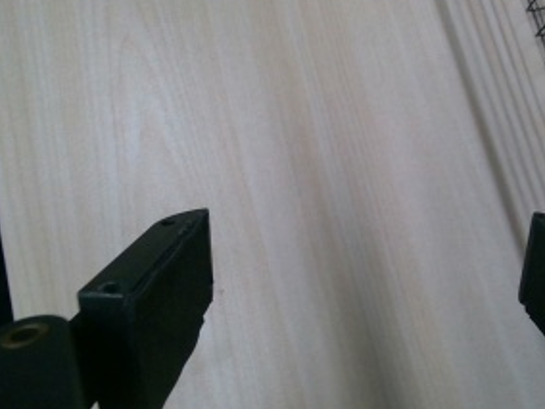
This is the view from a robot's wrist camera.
Point (119, 116) sits 8 inches from the camera.
Taking depth into account, point (342, 321) and point (346, 100) are 4 inches apart.
As far as I can tell, point (494, 356) is 6 inches from the camera.
The depth of point (448, 168) is 7 inches.
Point (436, 267) sits 6 inches from the camera.
Point (346, 100) is at a depth of 7 inches.
The depth at point (283, 150) is 7 inches.
From the lens, point (342, 321) is about 7 inches away.
